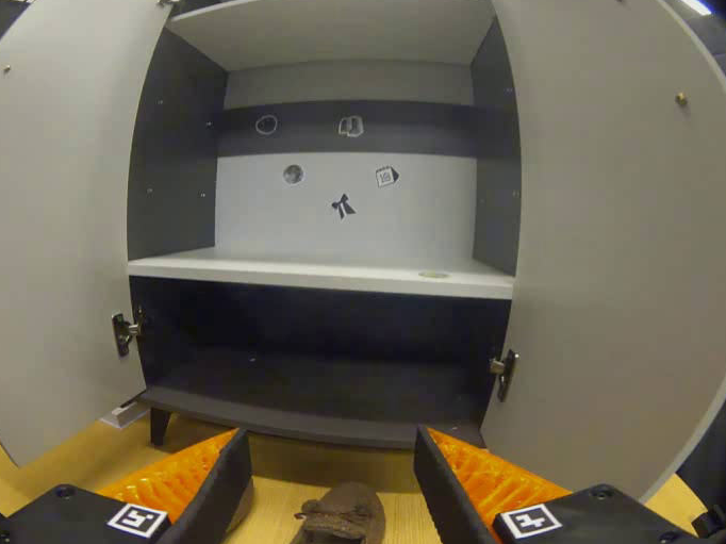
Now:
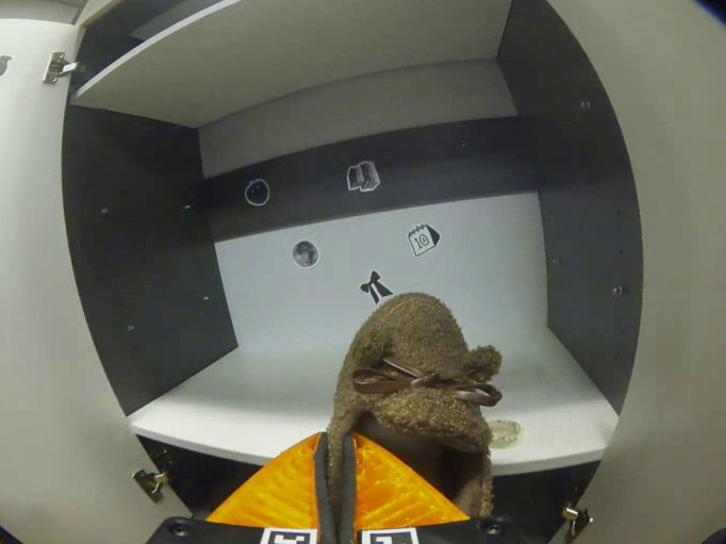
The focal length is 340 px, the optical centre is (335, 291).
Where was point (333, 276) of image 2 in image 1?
[311, 193]
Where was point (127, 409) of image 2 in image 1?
[129, 254]
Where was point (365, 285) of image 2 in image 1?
[335, 204]
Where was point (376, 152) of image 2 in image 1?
[365, 112]
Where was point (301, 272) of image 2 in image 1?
[287, 187]
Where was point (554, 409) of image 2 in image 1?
[475, 274]
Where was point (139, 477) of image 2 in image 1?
[117, 321]
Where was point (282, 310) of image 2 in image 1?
[262, 218]
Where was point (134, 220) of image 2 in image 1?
[175, 119]
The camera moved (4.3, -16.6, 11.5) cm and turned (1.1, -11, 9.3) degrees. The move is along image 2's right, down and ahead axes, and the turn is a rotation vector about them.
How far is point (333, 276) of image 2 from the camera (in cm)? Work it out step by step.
In image 1: (311, 193)
Lens distortion: too large to triangulate
Depth by eye ≈ 49.0 cm
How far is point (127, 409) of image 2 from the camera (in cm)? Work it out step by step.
In image 1: (129, 254)
Lens distortion: too large to triangulate
Depth by eye ≈ 32.3 cm
